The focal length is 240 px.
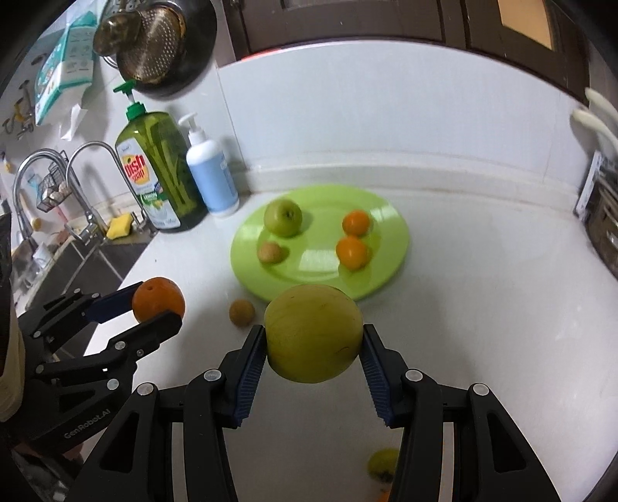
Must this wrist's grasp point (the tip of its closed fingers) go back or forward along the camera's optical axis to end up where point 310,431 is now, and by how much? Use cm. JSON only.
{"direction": "forward", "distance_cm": 2.9}

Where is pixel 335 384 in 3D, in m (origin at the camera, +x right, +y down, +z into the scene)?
(0.020, 0.101, 0.184)

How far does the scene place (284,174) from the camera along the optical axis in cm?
39.5

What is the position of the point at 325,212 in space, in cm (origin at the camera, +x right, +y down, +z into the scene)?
(2.0, -7.7, 34.0)

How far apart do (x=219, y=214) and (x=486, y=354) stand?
0.424 meters

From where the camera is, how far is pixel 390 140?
1.069 feet

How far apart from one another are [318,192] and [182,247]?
240 millimetres

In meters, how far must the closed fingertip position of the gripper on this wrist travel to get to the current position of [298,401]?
0.093

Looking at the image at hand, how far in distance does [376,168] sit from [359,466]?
0.390 meters

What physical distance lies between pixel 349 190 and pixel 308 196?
6.5cm

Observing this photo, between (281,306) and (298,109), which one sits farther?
(298,109)

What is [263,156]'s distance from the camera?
38.7cm

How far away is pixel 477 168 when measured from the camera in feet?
1.014

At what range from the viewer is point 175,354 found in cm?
22.1

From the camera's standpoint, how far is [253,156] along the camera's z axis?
1.281 feet

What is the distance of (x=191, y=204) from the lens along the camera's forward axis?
1.199 ft

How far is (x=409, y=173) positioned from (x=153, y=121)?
0.419 m

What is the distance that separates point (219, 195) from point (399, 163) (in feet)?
0.977

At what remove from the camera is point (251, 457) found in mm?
145

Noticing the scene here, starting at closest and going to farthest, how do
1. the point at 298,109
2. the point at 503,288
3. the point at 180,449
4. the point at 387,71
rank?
the point at 180,449 < the point at 503,288 < the point at 387,71 < the point at 298,109

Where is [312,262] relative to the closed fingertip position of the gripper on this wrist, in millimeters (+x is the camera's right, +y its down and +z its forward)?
(-1, -41, 150)

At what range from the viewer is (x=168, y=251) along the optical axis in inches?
13.97

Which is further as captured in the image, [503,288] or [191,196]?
[191,196]

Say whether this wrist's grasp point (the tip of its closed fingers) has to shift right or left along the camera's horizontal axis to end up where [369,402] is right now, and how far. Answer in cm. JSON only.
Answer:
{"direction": "right", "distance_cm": 4.6}

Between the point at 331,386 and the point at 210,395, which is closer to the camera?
the point at 210,395

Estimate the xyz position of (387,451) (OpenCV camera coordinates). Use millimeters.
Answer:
(53, 130, 123)

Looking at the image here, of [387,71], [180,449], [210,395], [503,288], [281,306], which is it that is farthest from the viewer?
[387,71]
